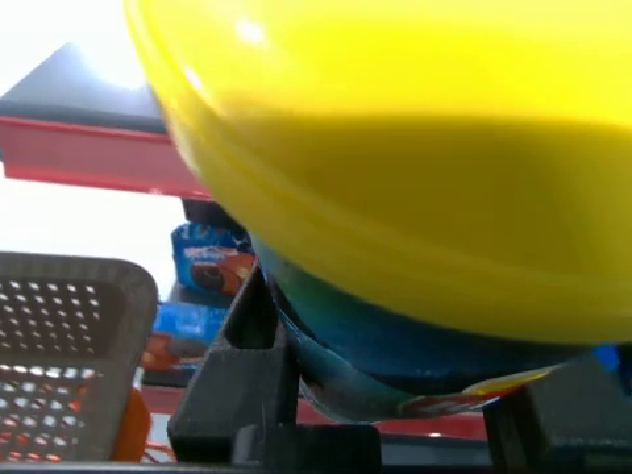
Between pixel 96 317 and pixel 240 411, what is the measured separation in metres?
0.242

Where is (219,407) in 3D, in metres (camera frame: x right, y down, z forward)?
(-0.015, 0.028, 0.070)

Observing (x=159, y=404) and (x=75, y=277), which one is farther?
(x=159, y=404)

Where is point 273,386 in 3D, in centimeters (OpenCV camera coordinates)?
(-0.7, 2.6, 7.4)

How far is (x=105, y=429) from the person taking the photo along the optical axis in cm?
22.8

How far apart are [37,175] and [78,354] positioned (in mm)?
117

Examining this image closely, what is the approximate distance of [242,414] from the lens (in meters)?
0.069

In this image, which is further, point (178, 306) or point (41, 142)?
point (178, 306)

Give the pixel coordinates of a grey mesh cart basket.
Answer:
[16, 344]

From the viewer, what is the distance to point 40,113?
27.3 centimetres

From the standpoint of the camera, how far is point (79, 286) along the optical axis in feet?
0.872

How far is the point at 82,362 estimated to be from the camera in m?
0.298

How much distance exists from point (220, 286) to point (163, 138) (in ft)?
1.229

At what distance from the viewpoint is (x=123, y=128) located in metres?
0.273

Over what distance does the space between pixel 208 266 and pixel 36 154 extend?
34.5 cm

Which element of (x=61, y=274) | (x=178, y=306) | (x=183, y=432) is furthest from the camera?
(x=178, y=306)

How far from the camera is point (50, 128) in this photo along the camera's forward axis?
0.270 metres

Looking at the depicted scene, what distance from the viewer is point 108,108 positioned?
11.03 inches
